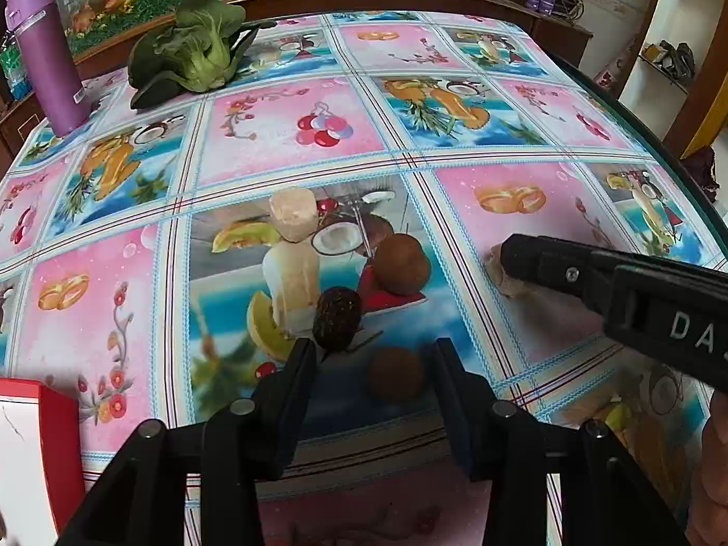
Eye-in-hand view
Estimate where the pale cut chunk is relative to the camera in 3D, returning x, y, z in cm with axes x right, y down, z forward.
[-3.6, -2.5, 14.7]
